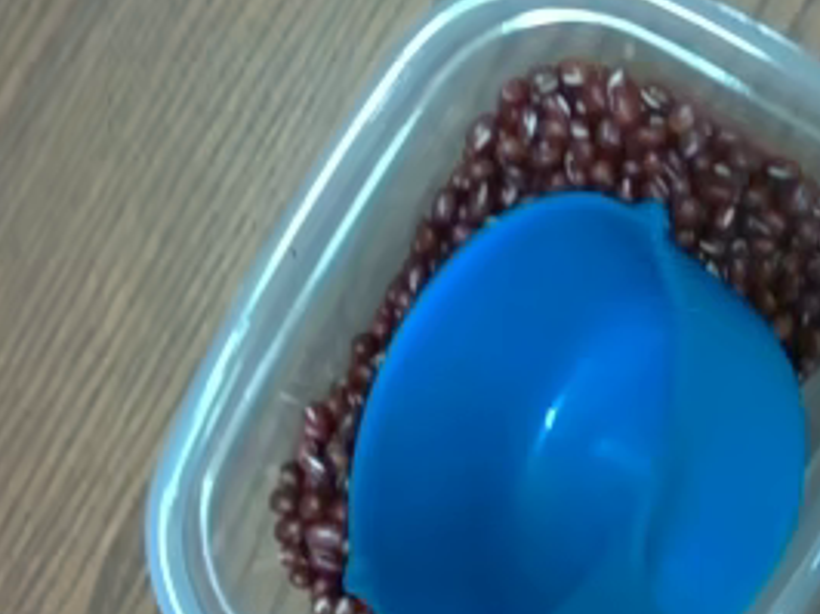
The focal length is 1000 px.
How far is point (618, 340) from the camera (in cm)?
17.5
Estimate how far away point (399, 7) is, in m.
0.257
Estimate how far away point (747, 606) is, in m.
0.170
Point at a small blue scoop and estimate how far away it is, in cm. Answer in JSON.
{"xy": [581, 430], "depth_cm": 17.7}
